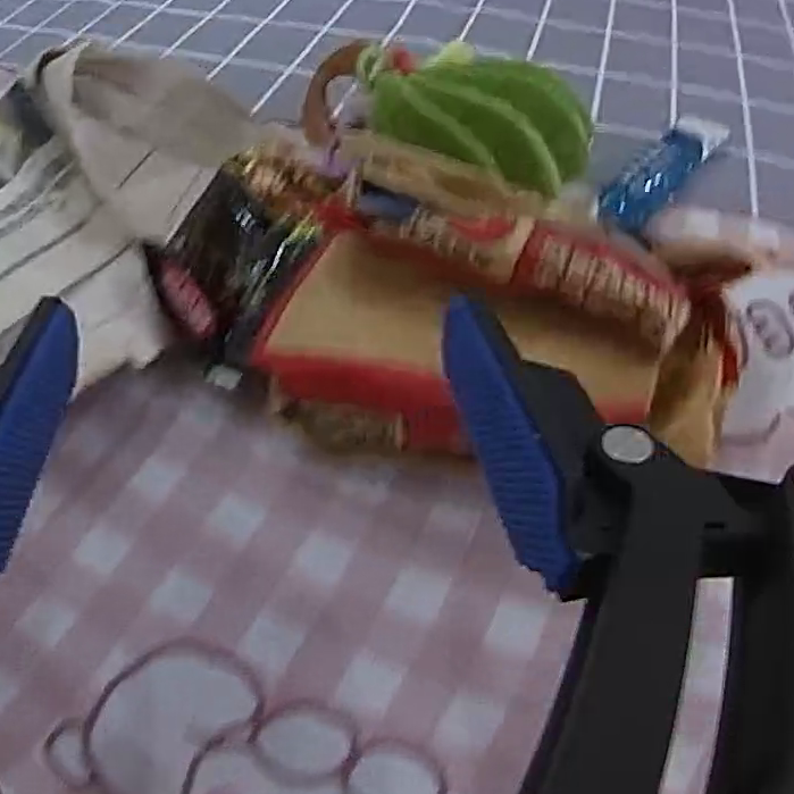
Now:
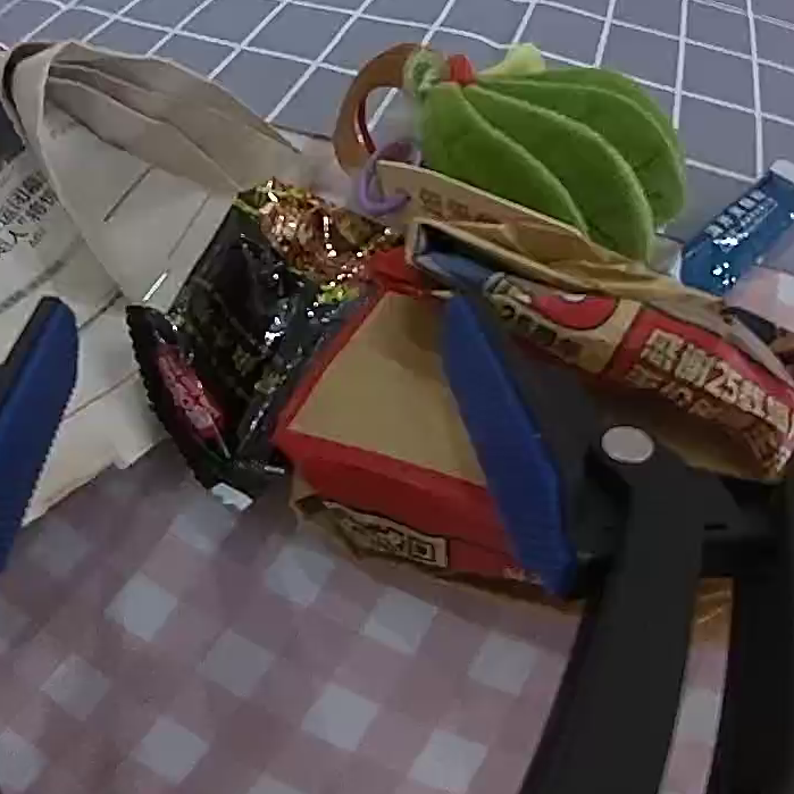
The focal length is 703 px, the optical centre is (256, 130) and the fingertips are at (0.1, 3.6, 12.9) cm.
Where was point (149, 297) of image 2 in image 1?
[156, 237]
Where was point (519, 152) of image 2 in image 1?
[448, 123]
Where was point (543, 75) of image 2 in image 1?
[472, 65]
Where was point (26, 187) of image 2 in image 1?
[53, 166]
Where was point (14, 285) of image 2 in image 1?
[47, 238]
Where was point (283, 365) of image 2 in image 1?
[263, 283]
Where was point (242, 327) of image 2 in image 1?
[229, 257]
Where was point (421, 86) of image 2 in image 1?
[371, 75]
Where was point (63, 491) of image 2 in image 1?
[92, 378]
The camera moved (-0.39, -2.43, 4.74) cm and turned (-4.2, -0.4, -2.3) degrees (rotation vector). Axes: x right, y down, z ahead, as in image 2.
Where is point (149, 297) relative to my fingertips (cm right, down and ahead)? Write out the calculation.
Match in image 1: (156, 237)
Lens distortion: small
Corrected for the turn = (156, 237) rotated by (4.2, 0.4, 2.3) degrees = (159, 181)
Shift in y = 181 - 297 = -116 px
Pixels from centre = 181 - 130 = 51 px
Depth = (focal length · move down - pixels from centre · move ahead) / shift = (703 · (-2.43) - 51 · 4.74) / (-116) = (-1708.29 - 241.74) / (-116) = -1950.03 / (-116) = 16.8 cm
Right of the camera = (x - centre x) · depth / focal length = (149 - 256) · 16.8 / 703 = -2.6 cm
Down from the camera = (y - centre y) · depth / focal length = (297 - 130) · 16.8 / 703 = 4.0 cm
From the fingertips = (right, down, depth) - fingertips = (-2.6, 4.0, 16.8) - (0.1, 3.6, 12.9) = (-2.7, 0.4, 3.9) cm
If I closed now, would that point be between the fingertips? no
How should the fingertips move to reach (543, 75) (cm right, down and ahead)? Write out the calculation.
Match in image 1: (472, 65)
Lens distortion: too large to triangulate
Depth ≈ 18.4 cm
Right of the camera ≈ 8.0 cm
Down from the camera ≈ -1.5 cm
From the fingertips = (right, down, depth) - fingertips = (8.0, -1.5, 18.4) - (0.1, 3.6, 12.9) = (7.9, -5.1, 5.5) cm
If I closed now, would that point be between the fingertips? no
